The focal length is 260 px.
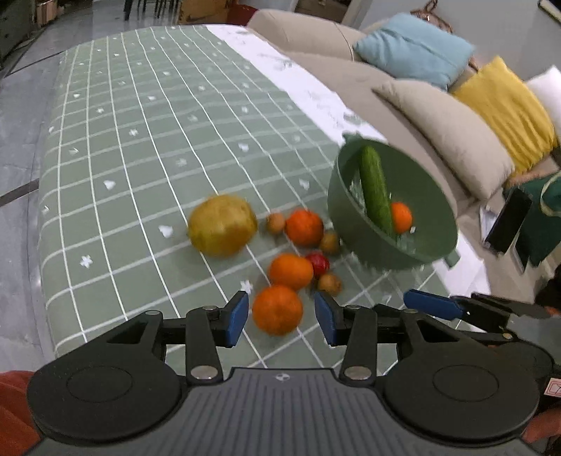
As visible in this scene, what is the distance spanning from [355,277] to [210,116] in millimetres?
330

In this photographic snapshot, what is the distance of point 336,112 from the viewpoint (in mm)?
522

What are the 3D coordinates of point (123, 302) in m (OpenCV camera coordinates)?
(-0.152, 0.066, 0.213)

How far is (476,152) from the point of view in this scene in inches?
19.89

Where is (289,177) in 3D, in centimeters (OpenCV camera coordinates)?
(1.1, -8.0, 36.3)

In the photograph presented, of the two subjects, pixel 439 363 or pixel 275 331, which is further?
pixel 275 331

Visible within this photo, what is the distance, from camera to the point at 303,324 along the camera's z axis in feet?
0.845

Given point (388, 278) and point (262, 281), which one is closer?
point (262, 281)

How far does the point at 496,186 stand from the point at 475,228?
163 millimetres

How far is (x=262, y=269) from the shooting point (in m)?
0.278

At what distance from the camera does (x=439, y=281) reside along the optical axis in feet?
1.154

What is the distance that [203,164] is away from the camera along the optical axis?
1.083 feet

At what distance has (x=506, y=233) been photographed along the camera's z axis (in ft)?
1.377

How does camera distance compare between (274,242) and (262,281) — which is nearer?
(262,281)

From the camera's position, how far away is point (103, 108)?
1.104ft

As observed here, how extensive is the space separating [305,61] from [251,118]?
43.8cm

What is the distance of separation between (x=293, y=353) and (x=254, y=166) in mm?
245
